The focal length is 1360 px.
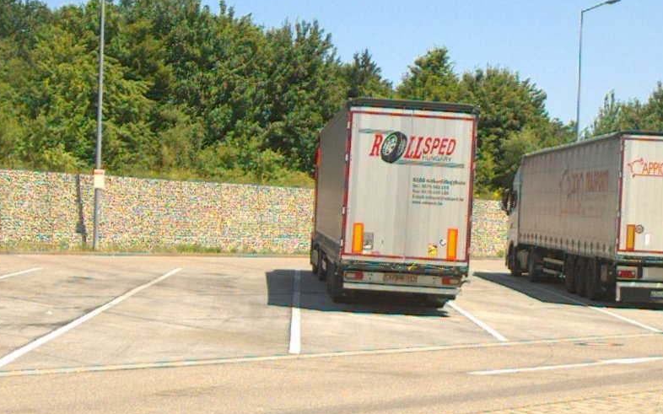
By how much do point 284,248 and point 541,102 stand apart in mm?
23580

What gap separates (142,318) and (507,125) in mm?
50532

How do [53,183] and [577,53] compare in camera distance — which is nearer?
[53,183]

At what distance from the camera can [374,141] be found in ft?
87.4

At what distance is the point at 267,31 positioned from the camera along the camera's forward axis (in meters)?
62.5

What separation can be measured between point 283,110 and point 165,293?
3246 cm

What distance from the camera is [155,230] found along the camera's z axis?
5057 cm

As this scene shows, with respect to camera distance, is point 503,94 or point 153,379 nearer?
point 153,379

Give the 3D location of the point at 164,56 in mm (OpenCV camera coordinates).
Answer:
(-7010, -6047, 57360)

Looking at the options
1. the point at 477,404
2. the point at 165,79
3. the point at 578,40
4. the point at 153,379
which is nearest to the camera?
the point at 477,404

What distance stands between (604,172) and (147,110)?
2482cm

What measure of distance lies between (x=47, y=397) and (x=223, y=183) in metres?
42.0

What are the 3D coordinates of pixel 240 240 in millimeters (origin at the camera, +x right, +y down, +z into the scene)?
(-3564, 1270, 53545)

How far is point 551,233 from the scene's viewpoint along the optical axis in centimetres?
4027

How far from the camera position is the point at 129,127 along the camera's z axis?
173 feet

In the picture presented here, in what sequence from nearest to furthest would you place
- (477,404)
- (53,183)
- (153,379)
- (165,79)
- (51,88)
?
(477,404), (153,379), (53,183), (51,88), (165,79)

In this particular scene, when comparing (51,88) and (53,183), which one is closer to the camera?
(53,183)

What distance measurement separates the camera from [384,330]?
74.8 ft

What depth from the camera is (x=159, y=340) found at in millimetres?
19643

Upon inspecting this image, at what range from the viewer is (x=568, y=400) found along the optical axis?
12000 millimetres

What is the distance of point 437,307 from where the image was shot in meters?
29.1

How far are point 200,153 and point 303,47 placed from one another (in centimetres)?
942

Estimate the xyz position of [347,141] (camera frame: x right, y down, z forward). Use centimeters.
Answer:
(32, -122, 2636)
